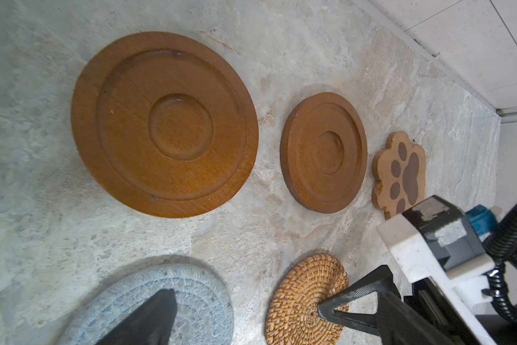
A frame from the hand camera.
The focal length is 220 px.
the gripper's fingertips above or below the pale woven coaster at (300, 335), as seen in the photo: Above.
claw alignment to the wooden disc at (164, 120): Left by 2.8 inches / up by 2.1 inches.
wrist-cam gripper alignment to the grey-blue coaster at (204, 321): Left by 2.1 inches / down by 3.0 inches.
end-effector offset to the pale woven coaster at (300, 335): Right by 0.9 inches / down by 5.5 inches / forward by 2.5 inches.
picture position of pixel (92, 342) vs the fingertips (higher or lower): Lower.
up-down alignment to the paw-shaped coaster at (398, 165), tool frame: Down by 1.4 inches.
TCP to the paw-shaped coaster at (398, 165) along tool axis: 7.9 inches.
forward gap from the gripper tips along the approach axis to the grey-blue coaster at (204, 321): 1.5 inches.
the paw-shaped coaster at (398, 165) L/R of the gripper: Right.
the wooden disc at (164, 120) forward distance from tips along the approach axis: 3.2 inches.
